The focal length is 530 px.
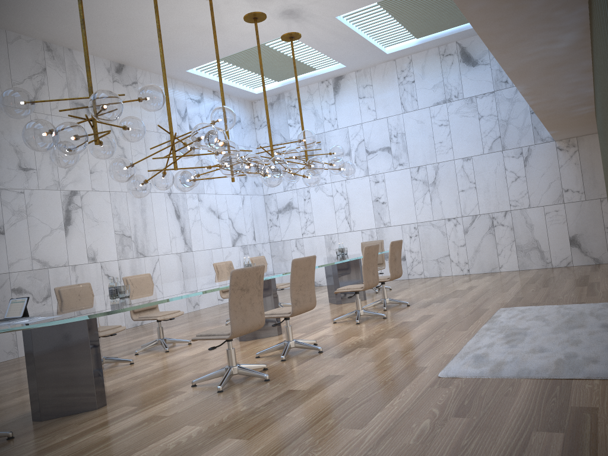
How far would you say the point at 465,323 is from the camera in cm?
594

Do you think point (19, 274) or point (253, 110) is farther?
point (253, 110)

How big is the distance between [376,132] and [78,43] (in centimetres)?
649

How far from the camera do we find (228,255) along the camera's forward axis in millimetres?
12274

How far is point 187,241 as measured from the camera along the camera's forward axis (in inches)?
437

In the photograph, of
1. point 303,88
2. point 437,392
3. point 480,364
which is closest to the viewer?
point 437,392

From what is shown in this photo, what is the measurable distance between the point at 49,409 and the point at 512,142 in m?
9.69

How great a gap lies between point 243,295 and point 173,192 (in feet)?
22.6

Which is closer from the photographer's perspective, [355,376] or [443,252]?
[355,376]

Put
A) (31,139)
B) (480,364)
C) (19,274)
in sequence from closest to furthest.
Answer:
1. (480,364)
2. (31,139)
3. (19,274)

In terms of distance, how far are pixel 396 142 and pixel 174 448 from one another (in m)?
9.85

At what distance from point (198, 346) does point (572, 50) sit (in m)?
5.23

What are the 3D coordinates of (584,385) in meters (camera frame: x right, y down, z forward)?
(1.81, 1.02, 3.39)

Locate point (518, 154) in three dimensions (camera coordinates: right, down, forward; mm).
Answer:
(4377, -1499, 10767)

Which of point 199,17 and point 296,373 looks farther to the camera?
point 199,17

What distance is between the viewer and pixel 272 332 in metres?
6.73

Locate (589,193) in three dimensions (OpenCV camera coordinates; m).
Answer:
(5.51, -0.66, 10.17)

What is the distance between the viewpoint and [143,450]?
325 centimetres

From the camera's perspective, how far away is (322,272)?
515 inches

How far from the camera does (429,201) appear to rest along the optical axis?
461 inches

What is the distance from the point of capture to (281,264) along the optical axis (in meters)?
8.51

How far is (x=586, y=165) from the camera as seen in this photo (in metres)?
10.2

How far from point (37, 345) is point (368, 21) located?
322 inches
